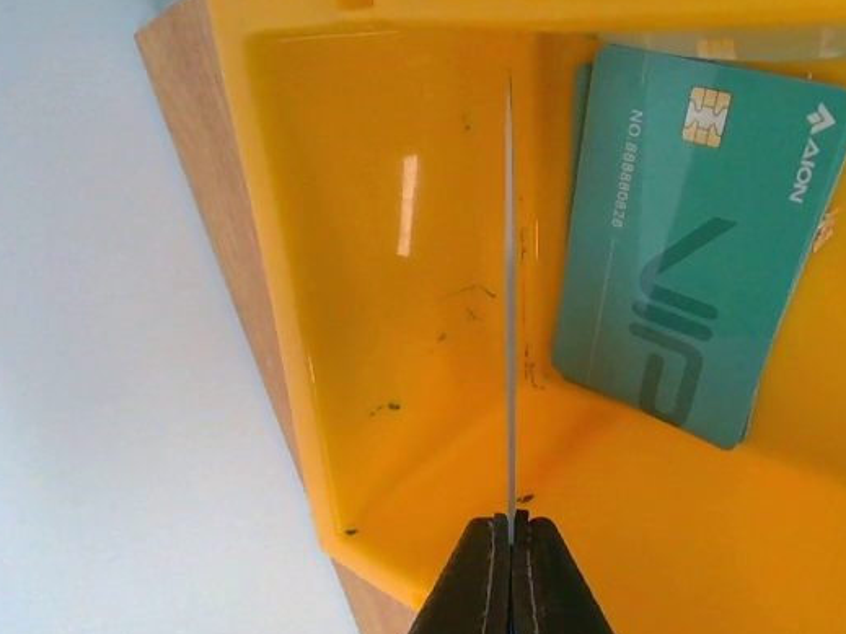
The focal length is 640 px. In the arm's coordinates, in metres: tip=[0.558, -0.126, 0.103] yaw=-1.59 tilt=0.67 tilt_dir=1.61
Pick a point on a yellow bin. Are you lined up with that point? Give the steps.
Yellow bin: pixel (365, 266)
Going straight down, the gripper lands at: (721, 348)
Gap right in the image ≈ -0.049 m
Gap up in the image ≈ 0.028 m
Image right, in the arm's axes = (cos(yaw), sin(yaw)) = (cos(-1.59), sin(-1.59)) = (-0.019, -1.000)
Image up, in the arm's axes = (-sin(yaw), cos(yaw)) = (1.000, -0.019)
Move = gap right × image right + gap up × image up = -0.049 × (-0.019, -1.000) + 0.028 × (1.000, -0.019) = (0.029, 0.048) m
Target = tip + move = (0.558, -0.126) + (0.029, 0.048) = (0.587, -0.078) m
Length of the move = √(0.029² + 0.048²) = 0.056 m
Lined up (within 0.02 m)? 0.056 ≥ 0.02, so no
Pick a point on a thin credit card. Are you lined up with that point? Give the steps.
Thin credit card: pixel (511, 299)
Going straight down, the gripper lands at: (721, 348)
Gap right in the image ≈ -0.046 m
Gap up in the image ≈ 0.006 m
Image right, in the arm's axes = (cos(yaw), sin(yaw)) = (cos(-1.59), sin(-1.59)) = (-0.019, -1.000)
Image up, in the arm's axes = (-sin(yaw), cos(yaw)) = (1.000, -0.019)
Move = gap right × image right + gap up × image up = -0.046 × (-0.019, -1.000) + 0.006 × (1.000, -0.019) = (0.007, 0.046) m
Target = tip + move = (0.558, -0.126) + (0.007, 0.046) = (0.565, -0.080) m
Length of the move = √(0.007² + 0.046²) = 0.047 m
Lined up (within 0.02 m)? 0.047 ≥ 0.02, so no
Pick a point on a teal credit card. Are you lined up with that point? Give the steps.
Teal credit card: pixel (700, 242)
Going straight down, the gripper lands at: (721, 348)
Gap right in the image ≈ -0.008 m
Gap up in the image ≈ 0.024 m
Image right, in the arm's axes = (cos(yaw), sin(yaw)) = (cos(-1.59), sin(-1.59)) = (-0.019, -1.000)
Image up, in the arm's axes = (-sin(yaw), cos(yaw)) = (1.000, -0.019)
Move = gap right × image right + gap up × image up = -0.008 × (-0.019, -1.000) + 0.024 × (1.000, -0.019) = (0.024, 0.008) m
Target = tip + move = (0.558, -0.126) + (0.024, 0.008) = (0.582, -0.118) m
Length of the move = √(0.024² + 0.008²) = 0.025 m
Lined up (within 0.02 m)? 0.025 ≥ 0.02, so no
